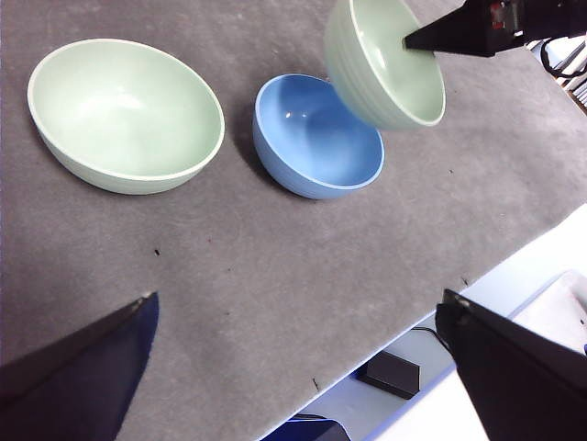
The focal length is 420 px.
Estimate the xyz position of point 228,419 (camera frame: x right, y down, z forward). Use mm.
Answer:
(-49, 136, 288)

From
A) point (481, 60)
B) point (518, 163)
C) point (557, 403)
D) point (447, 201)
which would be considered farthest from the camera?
point (481, 60)

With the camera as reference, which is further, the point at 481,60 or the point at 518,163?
the point at 481,60

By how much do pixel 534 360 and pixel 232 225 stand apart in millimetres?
300

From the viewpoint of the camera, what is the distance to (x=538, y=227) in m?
0.579

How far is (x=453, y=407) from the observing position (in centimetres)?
37.9

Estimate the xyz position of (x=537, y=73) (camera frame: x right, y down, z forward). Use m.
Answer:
(0.497, -0.310, 0.875)

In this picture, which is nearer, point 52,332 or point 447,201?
point 52,332

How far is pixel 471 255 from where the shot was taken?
1.595 ft

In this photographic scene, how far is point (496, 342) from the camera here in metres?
0.101

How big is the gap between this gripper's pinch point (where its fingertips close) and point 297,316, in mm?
223

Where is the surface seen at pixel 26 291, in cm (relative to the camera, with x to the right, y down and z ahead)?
(-17.9, 4.6, 27.3)

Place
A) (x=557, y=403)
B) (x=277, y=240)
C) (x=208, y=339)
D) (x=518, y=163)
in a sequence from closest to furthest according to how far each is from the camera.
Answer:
(x=557, y=403) → (x=208, y=339) → (x=277, y=240) → (x=518, y=163)

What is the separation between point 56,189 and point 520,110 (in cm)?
73.9

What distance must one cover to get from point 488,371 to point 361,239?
0.320m

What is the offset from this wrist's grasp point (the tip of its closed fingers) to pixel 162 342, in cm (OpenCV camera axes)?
(-9.6, 5.8, 16.1)

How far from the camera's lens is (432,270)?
1.463 ft

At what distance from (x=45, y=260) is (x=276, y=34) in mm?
396

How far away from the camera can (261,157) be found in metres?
0.391

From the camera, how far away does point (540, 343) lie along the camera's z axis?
96 mm

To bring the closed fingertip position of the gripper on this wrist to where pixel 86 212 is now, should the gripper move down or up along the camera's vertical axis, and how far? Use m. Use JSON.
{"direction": "up", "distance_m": 0.033}

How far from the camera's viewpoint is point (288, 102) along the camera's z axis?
44.2 centimetres

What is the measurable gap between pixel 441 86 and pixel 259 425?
0.346 metres

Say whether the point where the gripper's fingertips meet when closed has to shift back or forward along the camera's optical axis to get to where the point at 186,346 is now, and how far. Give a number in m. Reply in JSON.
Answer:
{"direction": "forward", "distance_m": 0.167}

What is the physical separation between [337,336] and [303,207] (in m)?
0.130

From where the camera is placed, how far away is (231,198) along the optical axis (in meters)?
0.381

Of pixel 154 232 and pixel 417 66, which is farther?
pixel 417 66
